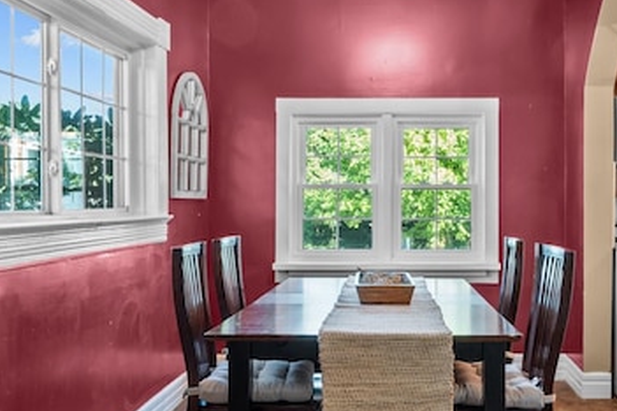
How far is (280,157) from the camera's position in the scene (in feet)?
14.9

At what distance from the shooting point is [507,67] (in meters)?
4.33

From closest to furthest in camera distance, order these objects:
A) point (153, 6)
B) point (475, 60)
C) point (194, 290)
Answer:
point (194, 290), point (153, 6), point (475, 60)

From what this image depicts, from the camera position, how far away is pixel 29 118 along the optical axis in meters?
2.74

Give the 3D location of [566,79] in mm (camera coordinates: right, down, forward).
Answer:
(1682, -821, 4243)

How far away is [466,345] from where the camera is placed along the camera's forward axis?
2041 millimetres

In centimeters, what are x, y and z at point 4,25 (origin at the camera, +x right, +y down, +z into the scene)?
(-109, -65, 259)

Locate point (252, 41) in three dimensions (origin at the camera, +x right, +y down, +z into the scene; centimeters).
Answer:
(-36, -109, 457)

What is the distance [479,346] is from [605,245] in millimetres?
2184

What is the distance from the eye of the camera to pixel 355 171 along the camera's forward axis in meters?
4.55

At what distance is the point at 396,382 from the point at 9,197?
1.60 m

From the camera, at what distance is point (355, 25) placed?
14.6ft

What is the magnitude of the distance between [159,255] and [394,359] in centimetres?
202

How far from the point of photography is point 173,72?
3.97 meters

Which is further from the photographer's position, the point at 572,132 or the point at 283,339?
the point at 572,132

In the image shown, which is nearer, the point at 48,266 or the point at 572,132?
the point at 48,266

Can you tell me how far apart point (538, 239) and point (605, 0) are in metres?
1.58

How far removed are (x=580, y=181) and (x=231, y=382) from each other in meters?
2.70

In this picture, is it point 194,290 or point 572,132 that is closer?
point 194,290

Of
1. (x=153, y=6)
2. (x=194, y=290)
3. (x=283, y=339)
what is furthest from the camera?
(x=153, y=6)

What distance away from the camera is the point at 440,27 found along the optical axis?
4.39m

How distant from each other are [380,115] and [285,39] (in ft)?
2.64

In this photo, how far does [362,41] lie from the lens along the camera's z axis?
4.47 m
